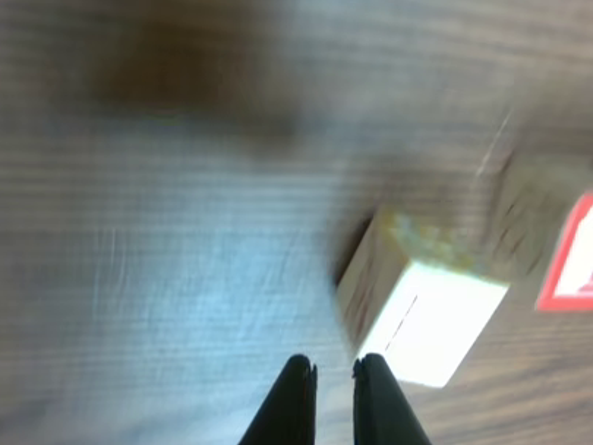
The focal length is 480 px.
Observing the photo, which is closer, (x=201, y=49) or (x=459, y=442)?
(x=201, y=49)

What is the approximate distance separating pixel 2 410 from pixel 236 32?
0.130m

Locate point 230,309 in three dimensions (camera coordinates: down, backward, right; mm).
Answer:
(25, -141, -19)

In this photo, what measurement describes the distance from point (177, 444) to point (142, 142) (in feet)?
0.345

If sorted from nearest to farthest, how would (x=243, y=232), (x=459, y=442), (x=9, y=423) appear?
(x=243, y=232) < (x=9, y=423) < (x=459, y=442)

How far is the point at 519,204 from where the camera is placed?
12.4cm

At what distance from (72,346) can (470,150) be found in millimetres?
125

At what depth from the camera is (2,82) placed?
0.350 feet

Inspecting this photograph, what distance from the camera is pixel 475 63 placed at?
0.116 metres

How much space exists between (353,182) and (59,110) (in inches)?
2.86

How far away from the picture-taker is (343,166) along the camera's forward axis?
12.5 centimetres

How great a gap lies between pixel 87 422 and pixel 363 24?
0.470 feet

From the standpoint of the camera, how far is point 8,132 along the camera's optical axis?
0.112 meters

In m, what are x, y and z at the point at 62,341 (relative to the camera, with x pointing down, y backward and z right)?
(0.034, -0.139, -0.066)

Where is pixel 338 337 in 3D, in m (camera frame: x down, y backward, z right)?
(0.036, -0.151, 0.014)

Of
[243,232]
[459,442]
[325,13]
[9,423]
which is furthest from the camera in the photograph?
[459,442]

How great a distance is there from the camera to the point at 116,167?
4.65 inches

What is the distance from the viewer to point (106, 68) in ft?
0.353

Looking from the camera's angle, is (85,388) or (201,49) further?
(85,388)

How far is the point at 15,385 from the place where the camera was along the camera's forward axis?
0.145m

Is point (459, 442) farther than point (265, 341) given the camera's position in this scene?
Yes

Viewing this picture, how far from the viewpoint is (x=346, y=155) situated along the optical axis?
0.123 meters

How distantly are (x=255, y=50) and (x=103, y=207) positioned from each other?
5.4cm
